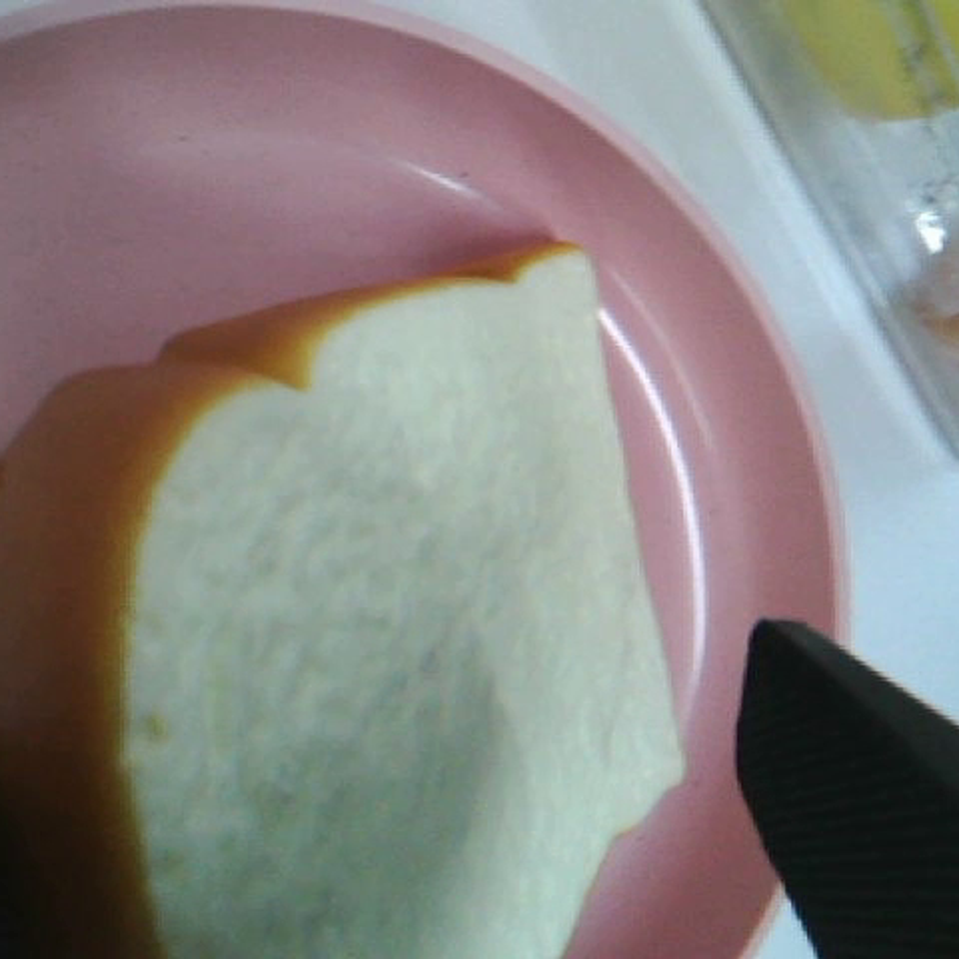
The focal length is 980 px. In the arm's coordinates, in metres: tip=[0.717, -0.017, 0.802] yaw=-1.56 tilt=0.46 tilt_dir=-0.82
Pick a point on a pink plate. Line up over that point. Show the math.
Pink plate: pixel (70, 184)
Where the gripper would land: (285, 582)
Gap right in the image: about -0.038 m
Gap up in the image: about 0.069 m
Image right, in the arm's axes = (cos(yaw), sin(yaw)) = (cos(-1.56), sin(-1.56)) = (0.011, -1.000)
Image up, in the arm's axes = (-sin(yaw), cos(yaw)) = (1.000, 0.011)
Move = gap right * image right + gap up * image up = -0.038 * (0.011, -1.000) + 0.069 * (1.000, 0.011) = (0.069, 0.039) m
New position = tip + move = (0.717, -0.017) + (0.069, 0.039) = (0.786, 0.022) m
Length of the move = sqrt(0.069^2 + 0.039^2) = 0.079 m
Lined up already (within 0.02 m)? 0.079 >= 0.02, so no
